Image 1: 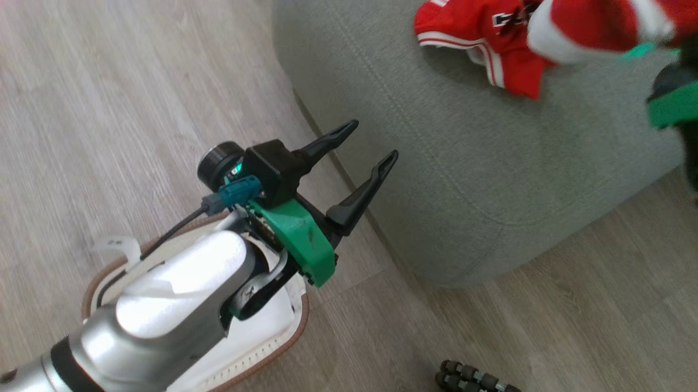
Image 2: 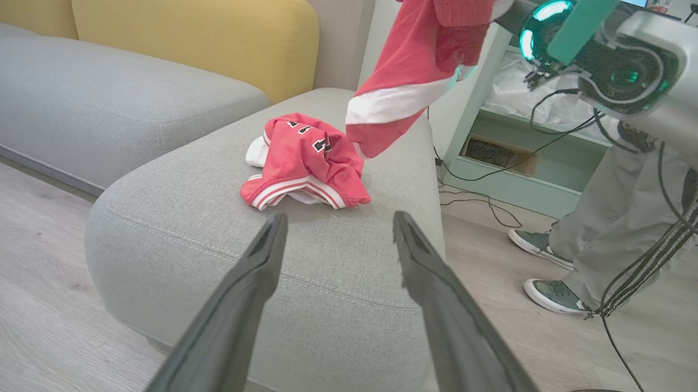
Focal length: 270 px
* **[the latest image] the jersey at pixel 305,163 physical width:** 129 millimeters
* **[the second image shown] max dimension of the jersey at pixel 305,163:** 193 millimeters
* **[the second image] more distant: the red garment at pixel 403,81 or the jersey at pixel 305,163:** The jersey
